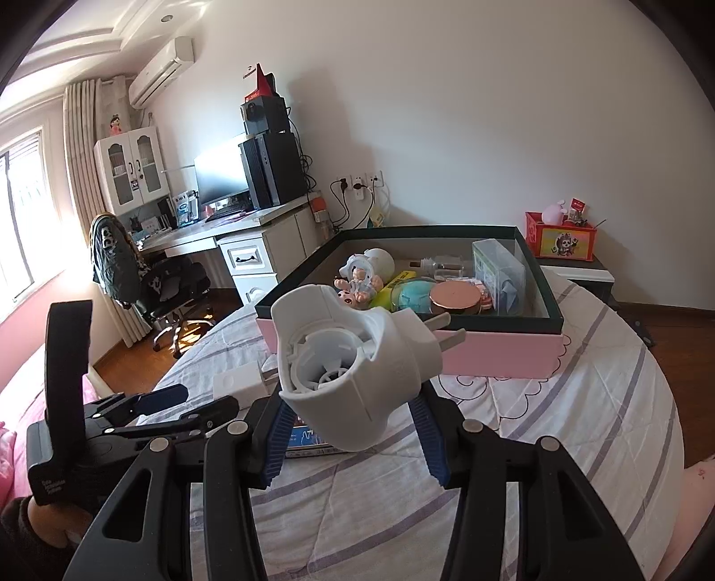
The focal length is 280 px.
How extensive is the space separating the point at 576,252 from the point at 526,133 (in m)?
0.60

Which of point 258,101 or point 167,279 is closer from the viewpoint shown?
point 258,101

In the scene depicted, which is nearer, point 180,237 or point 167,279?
point 180,237

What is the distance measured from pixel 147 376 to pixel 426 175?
211.2 centimetres

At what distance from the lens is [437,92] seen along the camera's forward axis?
0.97 m

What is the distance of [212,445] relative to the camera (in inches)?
2.55

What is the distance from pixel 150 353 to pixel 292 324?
2252 millimetres

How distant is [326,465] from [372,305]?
6.75 inches

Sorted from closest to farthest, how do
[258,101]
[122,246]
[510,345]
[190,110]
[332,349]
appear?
[332,349] → [510,345] → [258,101] → [122,246] → [190,110]

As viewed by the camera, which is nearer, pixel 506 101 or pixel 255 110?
pixel 506 101

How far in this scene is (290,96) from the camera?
1.20 metres

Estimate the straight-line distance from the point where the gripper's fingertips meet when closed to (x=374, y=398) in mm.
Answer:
49

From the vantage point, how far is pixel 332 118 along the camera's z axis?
1209mm

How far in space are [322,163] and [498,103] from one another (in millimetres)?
988

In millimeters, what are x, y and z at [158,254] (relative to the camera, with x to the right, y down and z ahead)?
(-1289, -345, 1481)

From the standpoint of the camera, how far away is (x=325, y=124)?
1.24m

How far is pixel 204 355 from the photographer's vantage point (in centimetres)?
29.9

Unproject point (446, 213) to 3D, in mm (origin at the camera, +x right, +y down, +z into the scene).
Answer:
(478, -469, 1286)

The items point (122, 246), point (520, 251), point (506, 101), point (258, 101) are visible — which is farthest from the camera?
point (122, 246)

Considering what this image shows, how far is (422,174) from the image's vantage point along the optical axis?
122.5 cm

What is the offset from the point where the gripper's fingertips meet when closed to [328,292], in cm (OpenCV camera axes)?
(-1.0, -4.2, -2.4)

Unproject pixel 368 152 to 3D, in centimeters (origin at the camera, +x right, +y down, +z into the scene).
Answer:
(8.3, -79.1, 125.7)

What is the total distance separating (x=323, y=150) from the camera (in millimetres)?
1325

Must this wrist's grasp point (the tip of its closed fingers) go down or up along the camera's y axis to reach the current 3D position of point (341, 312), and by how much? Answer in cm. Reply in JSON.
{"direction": "up", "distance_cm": 3.4}

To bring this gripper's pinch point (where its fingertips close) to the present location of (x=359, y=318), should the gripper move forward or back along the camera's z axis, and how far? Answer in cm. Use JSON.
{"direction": "back", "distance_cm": 3.0}

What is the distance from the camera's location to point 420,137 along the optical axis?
1127 millimetres

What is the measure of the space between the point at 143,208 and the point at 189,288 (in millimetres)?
1053
